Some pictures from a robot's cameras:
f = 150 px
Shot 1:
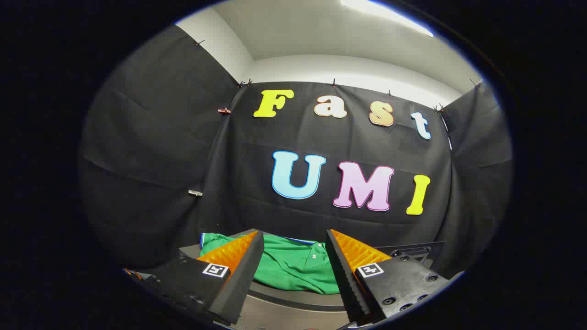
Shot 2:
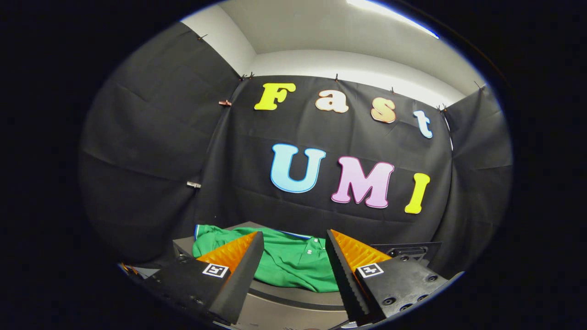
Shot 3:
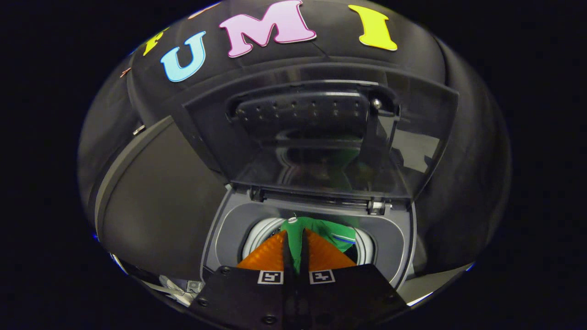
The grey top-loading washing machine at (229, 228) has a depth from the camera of 27.0 centimetres.
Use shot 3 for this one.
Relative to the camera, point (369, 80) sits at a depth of 10.1 centimetres.
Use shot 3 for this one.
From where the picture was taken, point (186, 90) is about 48.3 centimetres away.
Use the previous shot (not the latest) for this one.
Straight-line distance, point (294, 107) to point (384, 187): 81.6 centimetres.
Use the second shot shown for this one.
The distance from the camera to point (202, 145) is 81.0 centimetres.
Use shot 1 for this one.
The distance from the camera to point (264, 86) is 105.1 centimetres.
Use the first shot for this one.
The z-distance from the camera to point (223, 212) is 86.3 centimetres.
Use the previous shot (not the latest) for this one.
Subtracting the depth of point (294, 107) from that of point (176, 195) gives -27.7 centimetres.
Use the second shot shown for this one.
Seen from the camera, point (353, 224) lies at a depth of 77.3 centimetres.
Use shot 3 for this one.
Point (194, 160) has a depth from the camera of 24.9 centimetres.
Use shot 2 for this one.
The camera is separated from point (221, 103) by 87.3 centimetres.
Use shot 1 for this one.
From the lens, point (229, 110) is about 100.1 centimetres away.
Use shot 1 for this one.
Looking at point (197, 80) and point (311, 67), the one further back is point (311, 67).
